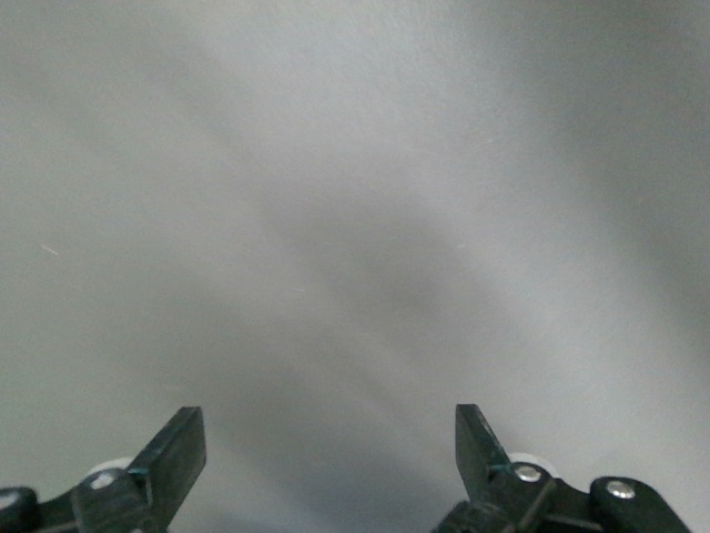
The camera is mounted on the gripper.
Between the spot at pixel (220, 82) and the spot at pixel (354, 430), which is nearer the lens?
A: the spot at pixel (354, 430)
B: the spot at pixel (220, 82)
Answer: B: the spot at pixel (220, 82)
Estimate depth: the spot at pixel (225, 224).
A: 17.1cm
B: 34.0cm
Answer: B: 34.0cm
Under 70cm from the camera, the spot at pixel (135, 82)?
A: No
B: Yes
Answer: B: Yes
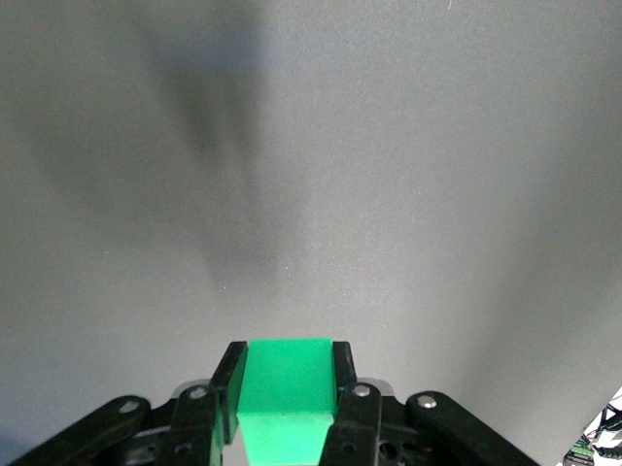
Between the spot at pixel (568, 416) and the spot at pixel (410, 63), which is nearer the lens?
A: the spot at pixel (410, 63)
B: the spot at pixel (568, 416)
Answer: A: the spot at pixel (410, 63)
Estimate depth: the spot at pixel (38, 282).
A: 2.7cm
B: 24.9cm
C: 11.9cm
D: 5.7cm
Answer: B: 24.9cm
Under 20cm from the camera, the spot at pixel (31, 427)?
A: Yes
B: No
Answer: B: No
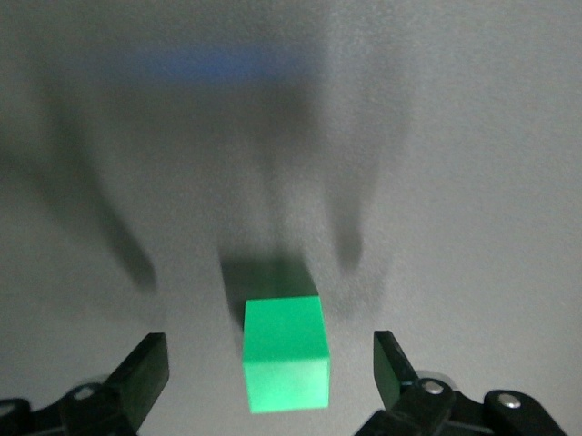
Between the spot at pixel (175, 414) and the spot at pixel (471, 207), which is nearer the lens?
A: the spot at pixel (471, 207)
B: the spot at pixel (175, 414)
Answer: A: the spot at pixel (471, 207)
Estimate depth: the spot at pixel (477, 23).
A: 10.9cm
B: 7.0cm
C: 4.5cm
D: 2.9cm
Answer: A: 10.9cm
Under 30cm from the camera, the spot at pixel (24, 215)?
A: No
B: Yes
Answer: B: Yes
